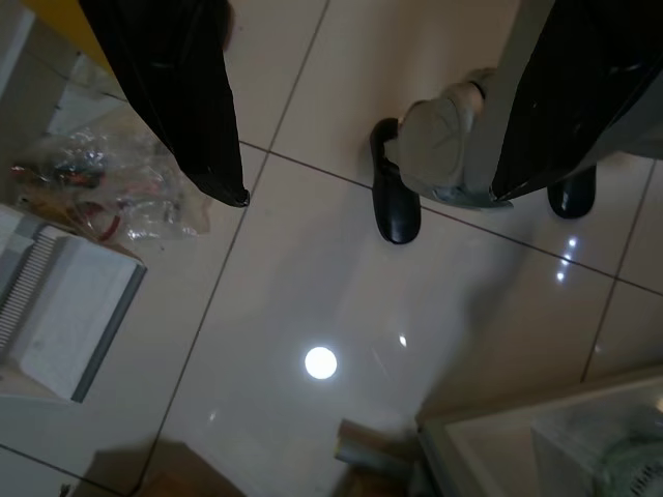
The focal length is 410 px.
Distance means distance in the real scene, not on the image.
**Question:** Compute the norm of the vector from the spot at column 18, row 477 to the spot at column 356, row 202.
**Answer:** 630mm.

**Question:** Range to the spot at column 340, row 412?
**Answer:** 603mm.

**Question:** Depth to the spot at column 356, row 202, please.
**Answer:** 614mm.

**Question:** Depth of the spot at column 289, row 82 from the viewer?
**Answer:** 616mm.

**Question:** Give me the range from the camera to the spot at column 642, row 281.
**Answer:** 617mm.

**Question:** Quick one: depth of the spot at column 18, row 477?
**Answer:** 588mm.

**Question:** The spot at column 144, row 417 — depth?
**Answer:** 597mm.

